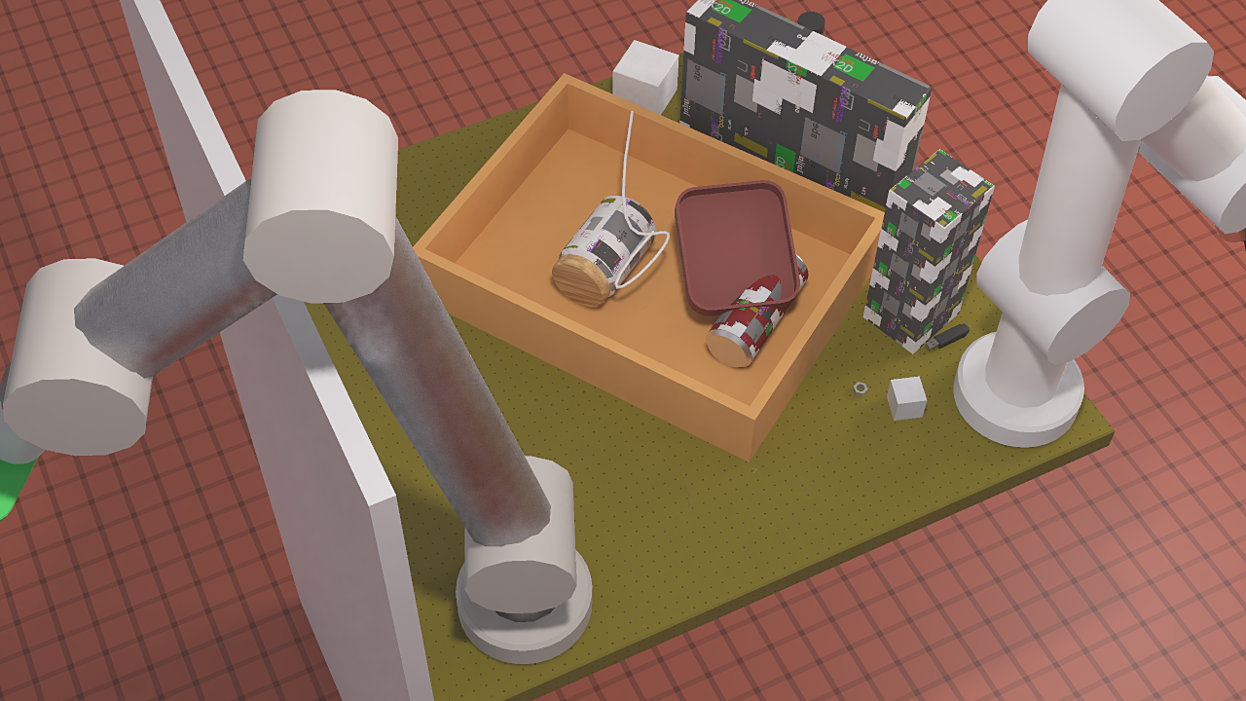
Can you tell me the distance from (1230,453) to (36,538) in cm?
190.6

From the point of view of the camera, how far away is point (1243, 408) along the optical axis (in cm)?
281.7

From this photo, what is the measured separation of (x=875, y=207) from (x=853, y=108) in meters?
0.131

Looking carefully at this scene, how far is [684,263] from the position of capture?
1730 mm

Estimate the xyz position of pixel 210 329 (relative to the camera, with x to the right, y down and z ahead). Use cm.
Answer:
(-27.7, -1.4, 114.6)

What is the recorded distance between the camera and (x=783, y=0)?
11.113 ft

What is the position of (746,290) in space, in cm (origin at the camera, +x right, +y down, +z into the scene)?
(12.6, -6.1, 174.1)

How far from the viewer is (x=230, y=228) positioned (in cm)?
110.2

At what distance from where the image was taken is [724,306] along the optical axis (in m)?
1.720

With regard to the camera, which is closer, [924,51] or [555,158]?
[555,158]

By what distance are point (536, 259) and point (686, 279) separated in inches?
7.41

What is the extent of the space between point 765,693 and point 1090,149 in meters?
1.326

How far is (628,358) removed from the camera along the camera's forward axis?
166.1 centimetres

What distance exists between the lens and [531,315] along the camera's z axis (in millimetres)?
1700

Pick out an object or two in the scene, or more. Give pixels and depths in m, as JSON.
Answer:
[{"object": "box", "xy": [800, 99], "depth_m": 1.767}, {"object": "cube", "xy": [906, 398], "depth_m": 1.692}]

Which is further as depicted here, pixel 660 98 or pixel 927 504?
pixel 660 98

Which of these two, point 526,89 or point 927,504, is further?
point 526,89

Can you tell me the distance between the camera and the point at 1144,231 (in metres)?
3.042
